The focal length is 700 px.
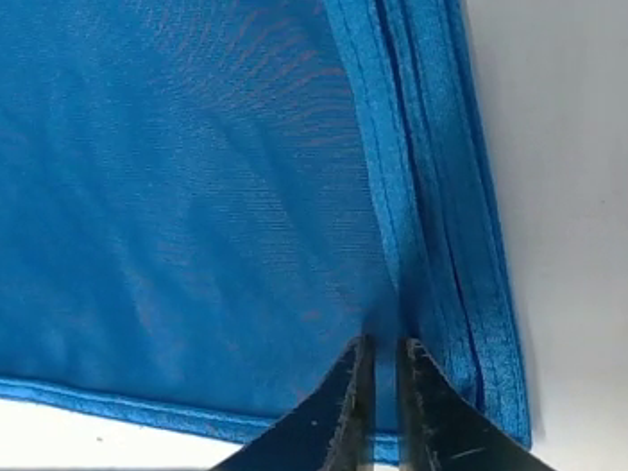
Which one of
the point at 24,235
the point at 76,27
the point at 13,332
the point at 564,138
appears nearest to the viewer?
the point at 564,138

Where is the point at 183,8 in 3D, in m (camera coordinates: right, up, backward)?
(-0.023, 0.041, -0.131)

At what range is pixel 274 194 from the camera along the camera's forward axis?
0.144m

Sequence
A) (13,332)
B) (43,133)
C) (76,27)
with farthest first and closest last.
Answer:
(13,332) > (43,133) > (76,27)

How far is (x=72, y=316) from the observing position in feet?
0.659

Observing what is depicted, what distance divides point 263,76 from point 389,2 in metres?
0.030

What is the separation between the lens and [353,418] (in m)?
0.098

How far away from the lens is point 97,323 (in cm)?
19.7

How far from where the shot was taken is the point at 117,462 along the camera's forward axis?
0.235 metres

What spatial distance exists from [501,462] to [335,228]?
0.230 feet

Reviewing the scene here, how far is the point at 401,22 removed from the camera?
0.361ft

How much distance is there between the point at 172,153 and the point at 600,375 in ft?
0.321

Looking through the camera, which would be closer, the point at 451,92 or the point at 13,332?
the point at 451,92

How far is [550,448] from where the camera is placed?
0.145m

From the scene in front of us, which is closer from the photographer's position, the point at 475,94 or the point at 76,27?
the point at 475,94

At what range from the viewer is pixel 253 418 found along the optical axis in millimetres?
185

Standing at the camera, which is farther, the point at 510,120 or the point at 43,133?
the point at 43,133

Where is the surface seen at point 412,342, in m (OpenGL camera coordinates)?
(0.019, -0.021, -0.134)

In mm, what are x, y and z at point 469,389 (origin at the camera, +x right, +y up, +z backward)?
(32, -32, -140)

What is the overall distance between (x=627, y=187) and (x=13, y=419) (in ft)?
0.721

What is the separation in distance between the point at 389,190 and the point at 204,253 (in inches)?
2.10

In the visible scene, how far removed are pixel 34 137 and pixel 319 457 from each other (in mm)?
117

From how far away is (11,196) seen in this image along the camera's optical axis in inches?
7.26
